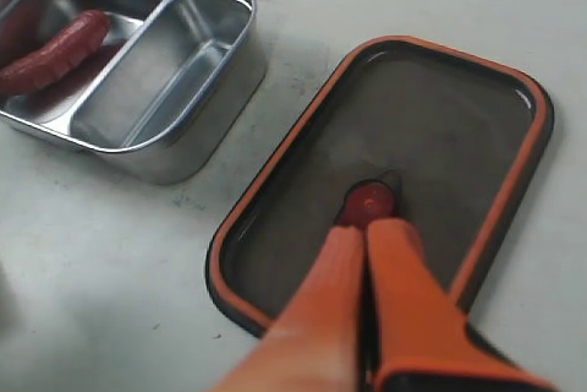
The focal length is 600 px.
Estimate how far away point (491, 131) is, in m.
0.389
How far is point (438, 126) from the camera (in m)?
0.399
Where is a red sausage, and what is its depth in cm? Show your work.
Pixel: (36, 71)
Edges: (45, 44), (65, 72)
Apparent span = sqrt((65 - 45)^2 + (72 - 44)^2) = 34 px
Real span: about 2.7 cm
Depth = focal length * real span / apparent span = 600 * 2.7 / 34 = 47.6 cm
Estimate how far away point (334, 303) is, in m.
0.086
